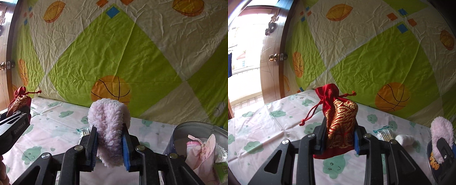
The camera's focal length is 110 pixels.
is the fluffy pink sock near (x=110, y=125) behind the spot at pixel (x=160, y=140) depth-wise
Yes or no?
no
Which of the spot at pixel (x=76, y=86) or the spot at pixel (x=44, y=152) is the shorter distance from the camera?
spot at pixel (x=44, y=152)
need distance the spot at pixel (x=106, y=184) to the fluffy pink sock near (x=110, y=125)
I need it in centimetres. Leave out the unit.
13.4
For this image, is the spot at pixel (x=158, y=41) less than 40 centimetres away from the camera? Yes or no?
yes
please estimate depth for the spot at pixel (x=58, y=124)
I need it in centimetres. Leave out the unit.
31.1
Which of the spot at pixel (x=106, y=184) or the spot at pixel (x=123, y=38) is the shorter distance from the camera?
spot at pixel (x=106, y=184)
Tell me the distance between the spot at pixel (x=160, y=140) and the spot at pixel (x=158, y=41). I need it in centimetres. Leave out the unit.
29.6
